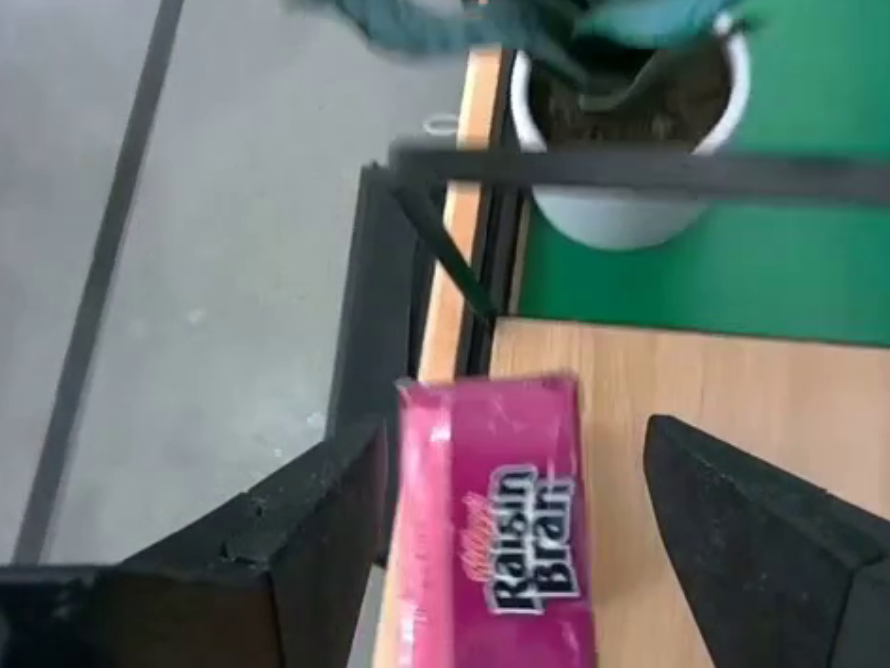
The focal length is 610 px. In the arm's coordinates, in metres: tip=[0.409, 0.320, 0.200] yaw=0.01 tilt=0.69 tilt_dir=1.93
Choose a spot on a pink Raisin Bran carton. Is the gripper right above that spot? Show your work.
Pink Raisin Bran carton: pixel (494, 517)
Spot straight below the gripper: (539, 452)
Offset right in the image ≈ -0.010 m
Offset up in the image ≈ -0.013 m
Image right, in the arm's axes = (cos(yaw), sin(yaw)) = (cos(0.01), sin(0.01)) = (1.000, 0.010)
Image up, in the arm's axes = (-sin(yaw), cos(yaw)) = (-0.010, 1.000)
Move = offset right × image right + offset up × image up = -0.010 × (1.000, 0.010) + (-0.013) × (-0.010, 1.000) = (-0.010, -0.013) m
Goal = tip + move = (0.409, 0.320) + (-0.010, -0.013) = (0.399, 0.307) m
Distance to move = √((-0.010)² + (-0.013)²) = 0.016 m
Lined up (within 0.02 m)? 0.016 < 0.02, so yes
